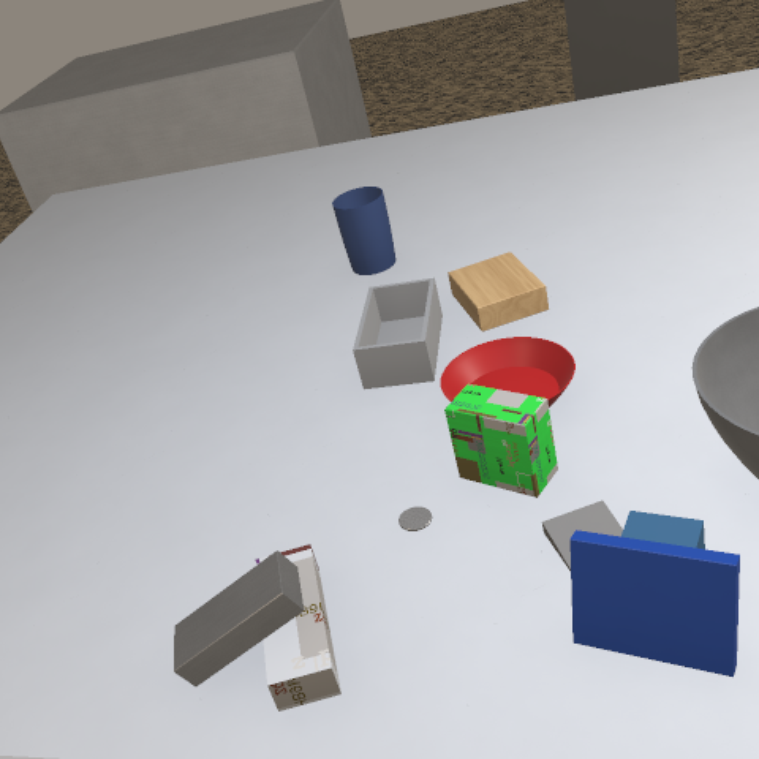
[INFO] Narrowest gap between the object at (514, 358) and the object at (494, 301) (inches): 2.3 inches
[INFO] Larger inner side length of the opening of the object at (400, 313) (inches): 4.4 inches
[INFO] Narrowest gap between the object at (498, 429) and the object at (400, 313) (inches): 4.8 inches
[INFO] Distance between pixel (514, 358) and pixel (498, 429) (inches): 7.1 inches
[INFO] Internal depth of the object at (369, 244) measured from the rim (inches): 3.3 inches
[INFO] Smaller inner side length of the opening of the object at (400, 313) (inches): 2.3 inches
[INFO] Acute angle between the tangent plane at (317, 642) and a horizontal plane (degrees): 1 deg
